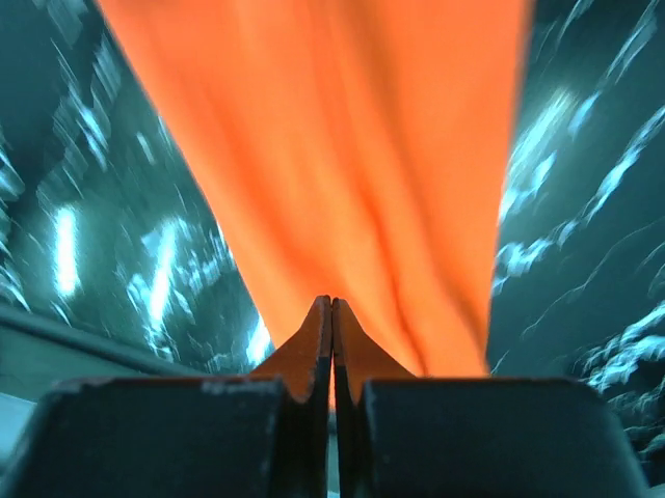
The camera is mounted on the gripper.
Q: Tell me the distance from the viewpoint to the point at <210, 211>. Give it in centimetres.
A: It's about 26.1 centimetres away.
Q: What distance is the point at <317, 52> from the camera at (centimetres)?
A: 19.5 centimetres.
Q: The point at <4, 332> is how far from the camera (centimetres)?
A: I'd estimate 36.7 centimetres.
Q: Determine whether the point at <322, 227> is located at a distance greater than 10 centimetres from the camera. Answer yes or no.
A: yes
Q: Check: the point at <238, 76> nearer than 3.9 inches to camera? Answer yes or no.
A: no
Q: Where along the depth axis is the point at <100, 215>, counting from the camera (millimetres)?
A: 274 millimetres or so.
